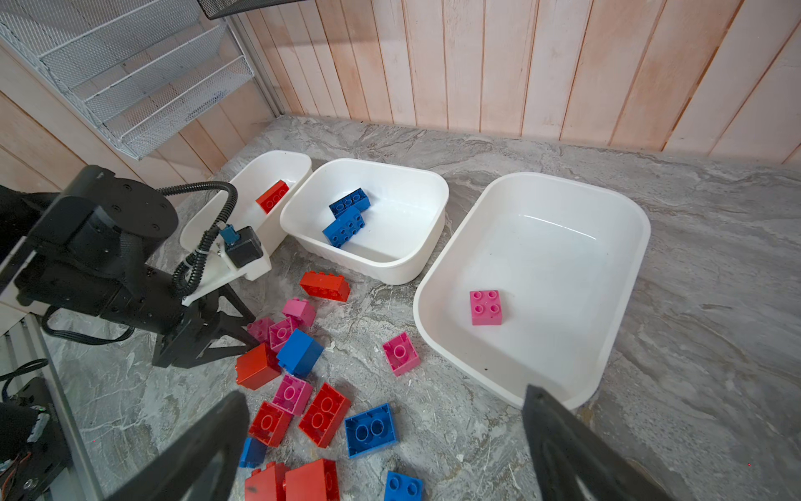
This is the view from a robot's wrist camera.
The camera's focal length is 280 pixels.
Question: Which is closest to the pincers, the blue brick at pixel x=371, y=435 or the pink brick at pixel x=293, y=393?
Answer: the blue brick

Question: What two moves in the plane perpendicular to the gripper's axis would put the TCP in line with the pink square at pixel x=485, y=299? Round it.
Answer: 5 in to the right, 4 in down

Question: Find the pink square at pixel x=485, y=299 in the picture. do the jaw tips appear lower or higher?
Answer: lower

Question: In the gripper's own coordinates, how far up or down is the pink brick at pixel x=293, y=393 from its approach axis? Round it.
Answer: 8 in down

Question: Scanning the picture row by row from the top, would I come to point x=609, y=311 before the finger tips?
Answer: yes

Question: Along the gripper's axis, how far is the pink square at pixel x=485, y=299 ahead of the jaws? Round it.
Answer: 8 in

